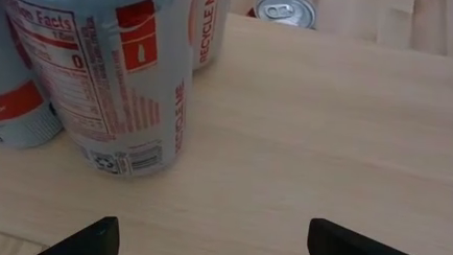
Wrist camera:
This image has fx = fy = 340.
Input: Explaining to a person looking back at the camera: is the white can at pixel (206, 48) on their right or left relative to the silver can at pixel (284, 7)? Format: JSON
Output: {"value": "right"}
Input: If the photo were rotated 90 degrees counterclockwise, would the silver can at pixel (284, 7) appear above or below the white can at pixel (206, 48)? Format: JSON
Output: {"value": "above"}
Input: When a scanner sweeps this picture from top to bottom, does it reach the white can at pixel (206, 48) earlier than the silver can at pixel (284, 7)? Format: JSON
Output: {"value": "no"}
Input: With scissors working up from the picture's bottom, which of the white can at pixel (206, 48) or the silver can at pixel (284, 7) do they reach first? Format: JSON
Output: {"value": "the white can"}
